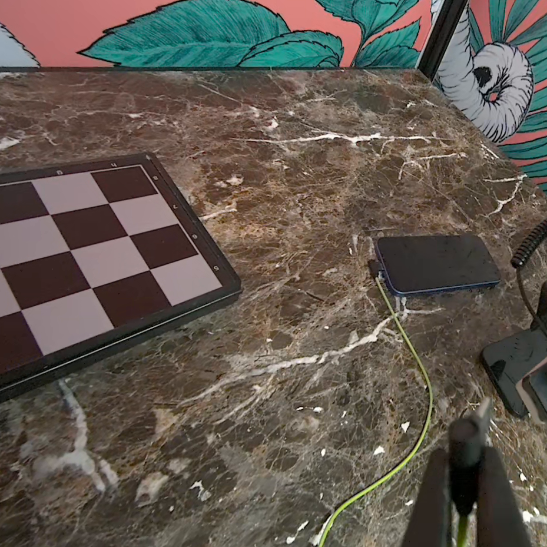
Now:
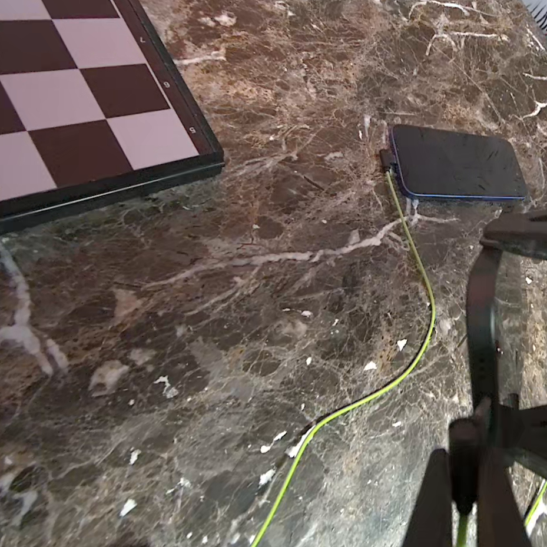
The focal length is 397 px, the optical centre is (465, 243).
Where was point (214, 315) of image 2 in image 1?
[238, 421]
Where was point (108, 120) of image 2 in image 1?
[151, 271]
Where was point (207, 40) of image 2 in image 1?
[221, 198]
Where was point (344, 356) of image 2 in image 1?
[355, 444]
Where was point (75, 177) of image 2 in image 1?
[127, 318]
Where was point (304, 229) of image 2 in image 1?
[309, 336]
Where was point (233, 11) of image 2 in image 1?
[240, 173]
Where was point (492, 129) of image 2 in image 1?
[463, 229]
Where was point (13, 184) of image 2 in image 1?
[82, 330]
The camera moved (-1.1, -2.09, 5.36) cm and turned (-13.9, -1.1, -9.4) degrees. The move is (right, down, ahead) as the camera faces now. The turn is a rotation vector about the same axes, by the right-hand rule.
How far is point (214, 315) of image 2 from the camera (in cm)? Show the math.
Match in image 1: (238, 421)
Lens distortion: small, but non-square pixels can throw off triangulation
Depth ≈ 23.5 cm
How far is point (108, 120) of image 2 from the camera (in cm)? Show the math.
Match in image 1: (151, 271)
Lens distortion: small, but non-square pixels can throw off triangulation
Depth ≈ 21.8 cm
